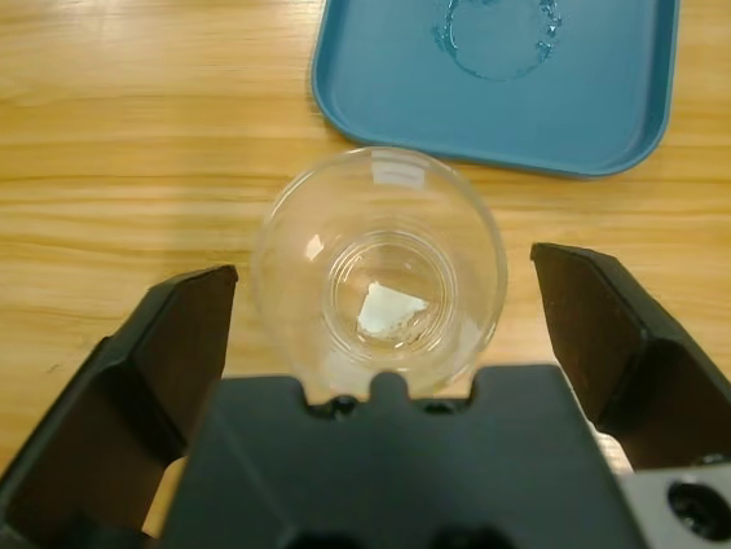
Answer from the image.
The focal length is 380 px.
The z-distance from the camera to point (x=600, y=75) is 19cm.
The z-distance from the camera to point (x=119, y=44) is 22cm.
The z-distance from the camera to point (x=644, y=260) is 18cm.
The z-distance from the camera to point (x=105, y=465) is 7cm.
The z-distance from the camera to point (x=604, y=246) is 18cm.
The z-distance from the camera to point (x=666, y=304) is 17cm.
